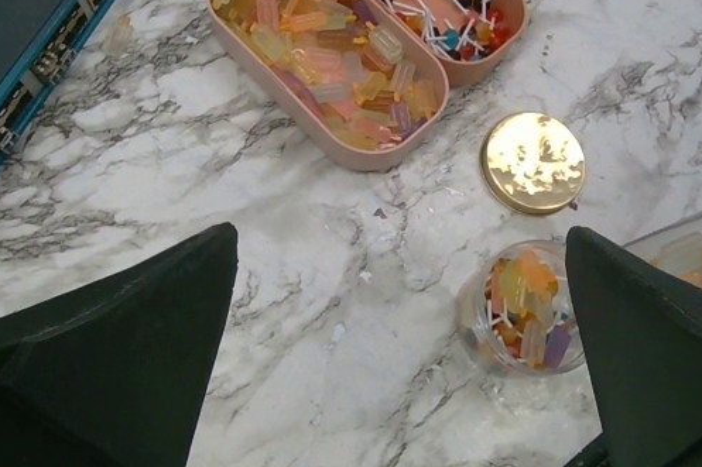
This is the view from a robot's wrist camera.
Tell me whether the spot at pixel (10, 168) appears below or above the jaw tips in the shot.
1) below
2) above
2
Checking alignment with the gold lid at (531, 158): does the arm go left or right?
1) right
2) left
1
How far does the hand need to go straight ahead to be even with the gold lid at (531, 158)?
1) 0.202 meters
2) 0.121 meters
1
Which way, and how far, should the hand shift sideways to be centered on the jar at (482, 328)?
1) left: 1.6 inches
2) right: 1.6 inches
2
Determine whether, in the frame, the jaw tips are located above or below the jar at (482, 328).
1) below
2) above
2
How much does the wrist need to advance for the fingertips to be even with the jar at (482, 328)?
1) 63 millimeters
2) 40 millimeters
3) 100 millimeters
1
